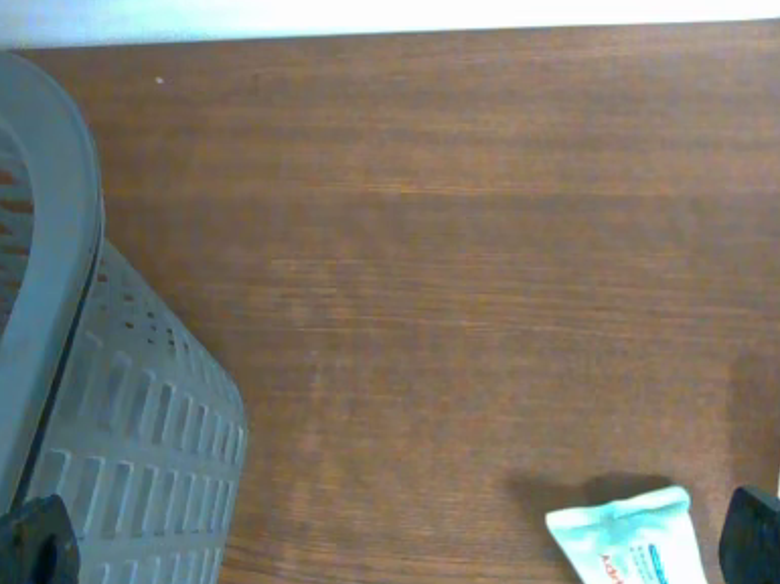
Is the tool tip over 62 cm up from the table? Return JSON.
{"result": false}
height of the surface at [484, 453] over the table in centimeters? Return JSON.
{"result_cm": 0.0}
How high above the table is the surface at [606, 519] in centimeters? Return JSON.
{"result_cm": 1.6}
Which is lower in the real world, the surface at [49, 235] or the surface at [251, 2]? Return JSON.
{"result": "surface at [251, 2]"}
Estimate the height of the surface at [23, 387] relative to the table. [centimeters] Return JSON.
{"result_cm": 28.2}
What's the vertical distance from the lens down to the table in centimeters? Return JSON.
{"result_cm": 43.0}
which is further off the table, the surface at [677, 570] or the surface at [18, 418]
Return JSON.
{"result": "surface at [18, 418]"}
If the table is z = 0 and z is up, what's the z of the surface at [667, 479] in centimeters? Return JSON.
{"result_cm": 0.0}
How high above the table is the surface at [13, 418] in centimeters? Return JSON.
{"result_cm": 28.3}
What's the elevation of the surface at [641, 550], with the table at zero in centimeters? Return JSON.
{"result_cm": 3.0}
